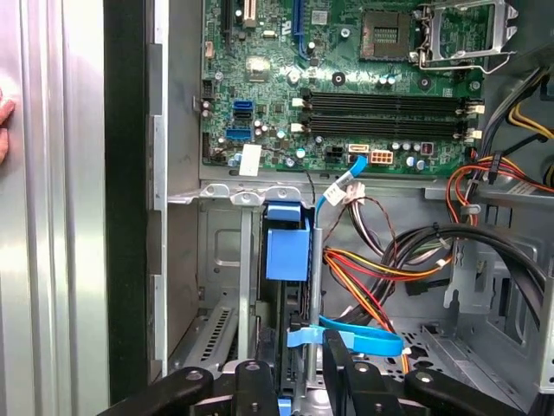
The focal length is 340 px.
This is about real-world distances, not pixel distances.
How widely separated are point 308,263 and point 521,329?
23.9cm

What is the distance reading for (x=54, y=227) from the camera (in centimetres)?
33.7

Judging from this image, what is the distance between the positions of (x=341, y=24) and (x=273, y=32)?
0.059m

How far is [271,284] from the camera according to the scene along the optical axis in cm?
17.8

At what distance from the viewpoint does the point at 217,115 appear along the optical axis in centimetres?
30.2

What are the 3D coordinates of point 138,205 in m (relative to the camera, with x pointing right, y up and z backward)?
(-0.064, 0.003, -0.157)

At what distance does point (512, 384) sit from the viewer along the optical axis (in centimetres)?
24.2

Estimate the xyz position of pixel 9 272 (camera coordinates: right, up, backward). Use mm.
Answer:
(-272, -61, -343)

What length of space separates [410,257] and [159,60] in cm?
25.5

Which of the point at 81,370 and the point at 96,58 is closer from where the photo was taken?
the point at 96,58

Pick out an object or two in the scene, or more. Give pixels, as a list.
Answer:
- blue flat cable [363,339]

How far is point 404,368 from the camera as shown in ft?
0.786

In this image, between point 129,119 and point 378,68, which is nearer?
point 129,119

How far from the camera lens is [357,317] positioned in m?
0.259

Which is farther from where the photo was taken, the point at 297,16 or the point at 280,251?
the point at 297,16

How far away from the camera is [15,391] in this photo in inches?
14.02

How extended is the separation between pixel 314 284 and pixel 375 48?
21.8cm

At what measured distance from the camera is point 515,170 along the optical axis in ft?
0.856
